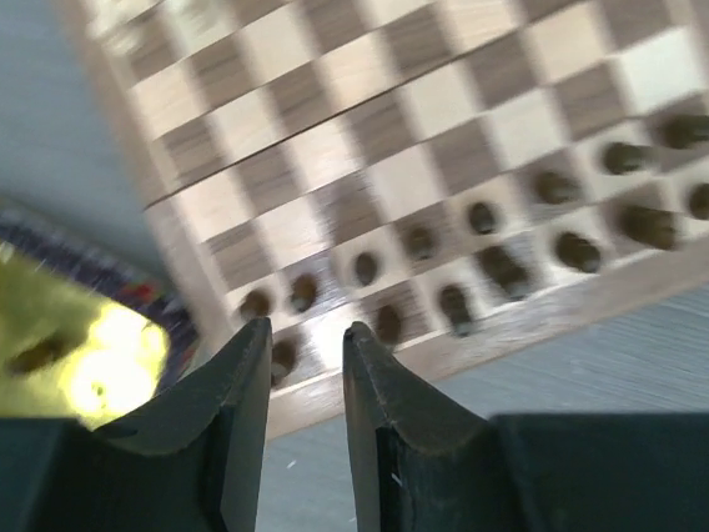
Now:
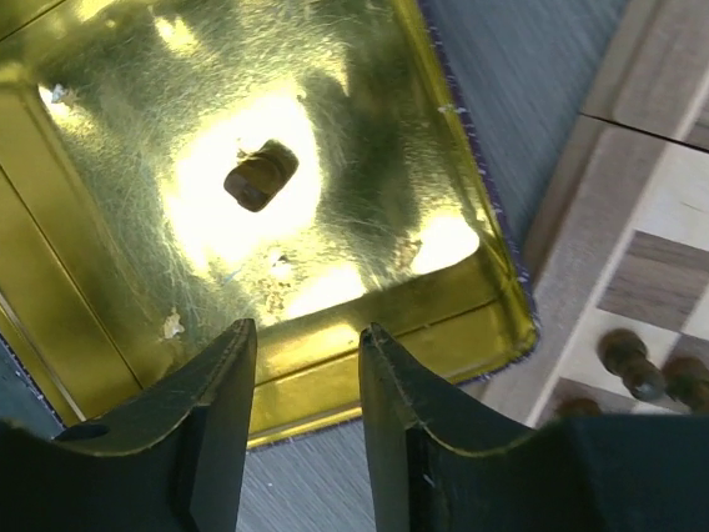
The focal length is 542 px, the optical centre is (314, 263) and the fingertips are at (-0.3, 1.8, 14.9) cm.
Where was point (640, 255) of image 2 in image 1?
[219, 249]
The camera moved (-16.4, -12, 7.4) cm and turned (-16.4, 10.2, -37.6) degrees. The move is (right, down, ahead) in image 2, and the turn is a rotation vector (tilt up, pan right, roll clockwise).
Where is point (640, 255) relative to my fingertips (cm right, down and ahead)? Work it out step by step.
In image 1: (219, 249)
Lens distortion: small
Without the rotation = (219, 249) rotated by (16.4, -10.2, 37.6) degrees = (197, -1)
Disparity in x = 197 - 640 = -443 px
Pixels from centre = 197 - 314 = -117 px
Depth = (focal length · move right - pixels from centre · move ahead) / disparity = (542 · (-16.4) - (-117) · 7.4) / (-443) = (-8888.8 - (-865.8)) / (-443) = -8023 / (-443) = 18.1 cm
Right of the camera = (x - centre x) · depth / focal length = (640 - 314) · 18.1 / 542 = 10.9 cm
Down from the camera = (y - centre y) · depth / focal length = (255 - 263) · 18.1 / 542 = -0.3 cm
From the fingertips = (right, down, depth) - fingertips = (10.9, -0.3, 18.1) - (-0.3, 1.8, 14.9) = (11.2, -2.1, 3.2) cm
Would closing now pinch that exact spot? no
